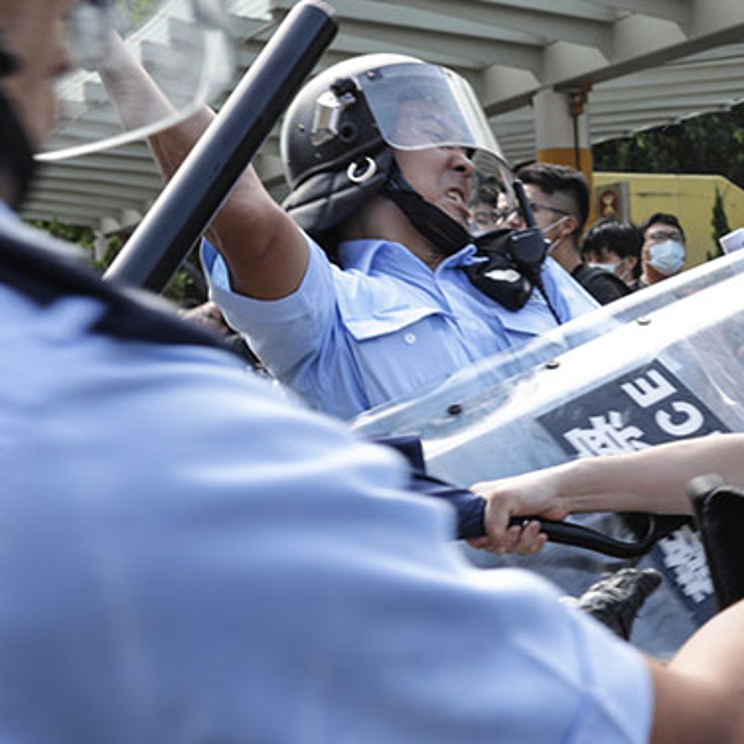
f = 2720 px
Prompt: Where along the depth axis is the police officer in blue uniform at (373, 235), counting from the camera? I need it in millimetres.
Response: 3482

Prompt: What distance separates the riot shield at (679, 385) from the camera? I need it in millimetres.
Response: 2769

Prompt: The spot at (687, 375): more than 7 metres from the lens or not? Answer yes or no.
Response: No.

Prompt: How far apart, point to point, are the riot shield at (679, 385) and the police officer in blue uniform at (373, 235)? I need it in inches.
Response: 33

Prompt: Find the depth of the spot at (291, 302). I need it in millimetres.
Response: 3145

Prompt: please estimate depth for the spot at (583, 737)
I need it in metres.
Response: 1.53

